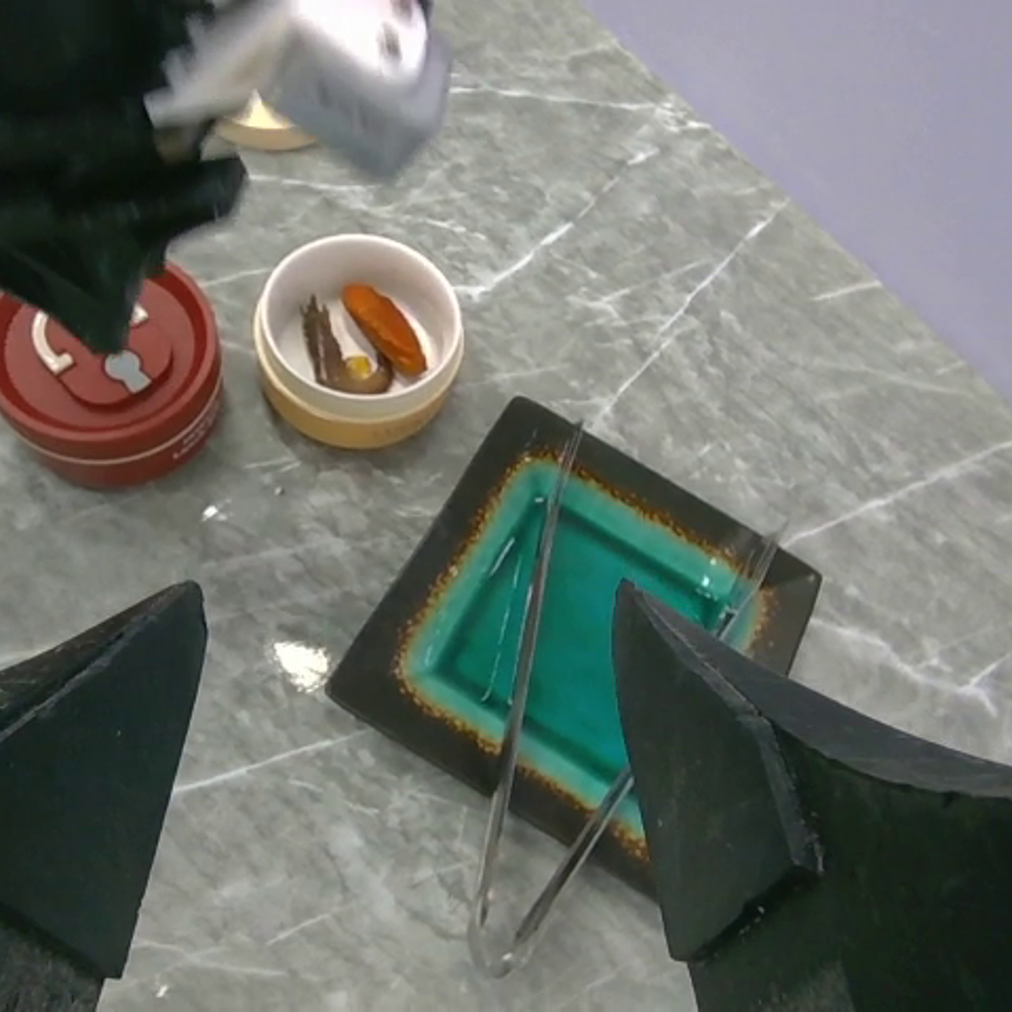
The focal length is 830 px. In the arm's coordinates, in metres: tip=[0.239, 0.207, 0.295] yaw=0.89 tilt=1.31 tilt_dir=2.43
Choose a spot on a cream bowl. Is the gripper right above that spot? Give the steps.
Cream bowl: pixel (336, 262)
Spot straight below the gripper: (348, 782)
Gap right in the picture ≈ -0.023 m
Gap up in the picture ≈ 0.278 m
Picture right, in the arm's axes = (cos(yaw), sin(yaw)) = (cos(0.89), sin(0.89)) = (0.629, 0.777)
Picture up, in the arm's axes = (-sin(yaw), cos(yaw)) = (-0.777, 0.629)
Move = gap right * picture right + gap up * picture up = -0.023 * (0.629, 0.777) + 0.278 * (-0.777, 0.629) = (-0.230, 0.157) m
Goal = tip + move = (0.239, 0.207) + (-0.230, 0.157) = (0.009, 0.364) m
Length of the move = sqrt((-0.230)^2 + 0.157^2) = 0.278 m
Lined up (within 0.02 m)? 0.278 >= 0.02, so no
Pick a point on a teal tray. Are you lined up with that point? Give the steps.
Teal tray: pixel (429, 669)
Spot straight below the gripper: (348, 782)
Gap right in the picture ≈ 0.038 m
Gap up in the picture ≈ 0.054 m
Picture right, in the arm's axes = (cos(yaw), sin(yaw)) = (cos(0.89), sin(0.89)) = (0.629, 0.777)
Picture up, in the arm's axes = (-sin(yaw), cos(yaw)) = (-0.777, 0.629)
Move = gap right * picture right + gap up * picture up = 0.038 * (0.629, 0.777) + 0.054 * (-0.777, 0.629) = (-0.018, 0.063) m
Goal = tip + move = (0.239, 0.207) + (-0.018, 0.063) = (0.221, 0.270) m
Length of the move = sqrt((-0.018)^2 + 0.063^2) = 0.066 m
Lined up (within 0.02 m)? 0.066 >= 0.02, so no
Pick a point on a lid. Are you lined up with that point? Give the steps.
Lid: pixel (76, 401)
Spot straight below the gripper: (348, 782)
Gap right in the picture ≈ -0.143 m
Gap up in the picture ≈ 0.165 m
Picture right, in the arm's axes = (cos(yaw), sin(yaw)) = (cos(0.89), sin(0.89)) = (0.629, 0.777)
Picture up, in the arm's axes = (-sin(yaw), cos(yaw)) = (-0.777, 0.629)
Move = gap right * picture right + gap up * picture up = -0.143 * (0.629, 0.777) + 0.165 * (-0.777, 0.629) = (-0.218, -0.007) m
Goal = tip + move = (0.239, 0.207) + (-0.218, -0.007) = (0.021, 0.200) m
Length of the move = sqrt((-0.218)^2 + (-0.007)^2) = 0.218 m
Lined up (within 0.02 m)? 0.218 >= 0.02, so no
